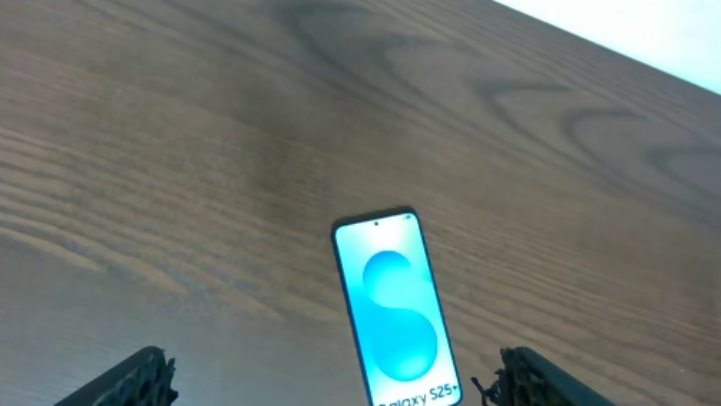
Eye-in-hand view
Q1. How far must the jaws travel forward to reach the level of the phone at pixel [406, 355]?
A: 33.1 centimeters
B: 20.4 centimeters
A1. B: 20.4 centimeters

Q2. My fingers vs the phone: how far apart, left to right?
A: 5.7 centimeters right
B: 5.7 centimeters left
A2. A: 5.7 centimeters right

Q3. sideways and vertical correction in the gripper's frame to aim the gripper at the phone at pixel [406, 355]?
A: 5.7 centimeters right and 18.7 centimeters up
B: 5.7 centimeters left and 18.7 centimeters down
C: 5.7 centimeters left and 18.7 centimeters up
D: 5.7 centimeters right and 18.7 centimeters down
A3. D: 5.7 centimeters right and 18.7 centimeters down

